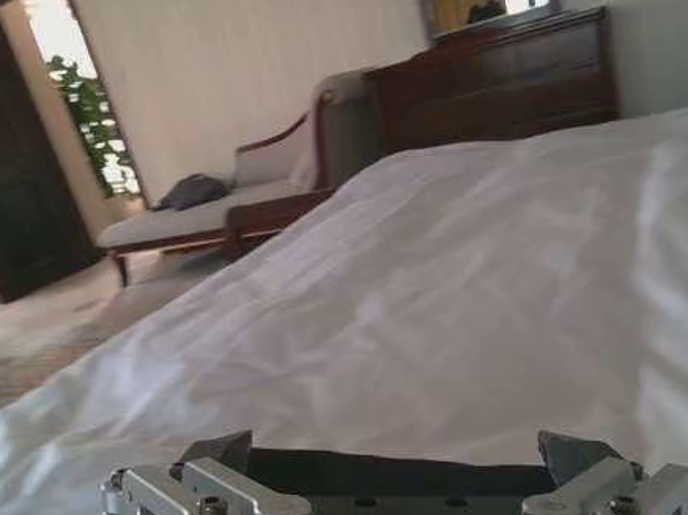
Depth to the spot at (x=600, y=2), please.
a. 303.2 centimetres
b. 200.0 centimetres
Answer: a. 303.2 centimetres
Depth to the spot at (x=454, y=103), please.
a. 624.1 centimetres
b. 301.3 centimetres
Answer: b. 301.3 centimetres
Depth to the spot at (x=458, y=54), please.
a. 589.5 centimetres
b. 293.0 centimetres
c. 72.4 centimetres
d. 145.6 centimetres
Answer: b. 293.0 centimetres
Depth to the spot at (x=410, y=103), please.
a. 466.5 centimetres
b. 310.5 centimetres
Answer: b. 310.5 centimetres
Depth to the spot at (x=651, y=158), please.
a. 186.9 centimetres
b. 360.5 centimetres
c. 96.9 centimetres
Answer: c. 96.9 centimetres
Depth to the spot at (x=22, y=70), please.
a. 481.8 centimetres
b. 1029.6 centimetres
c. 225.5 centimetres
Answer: a. 481.8 centimetres
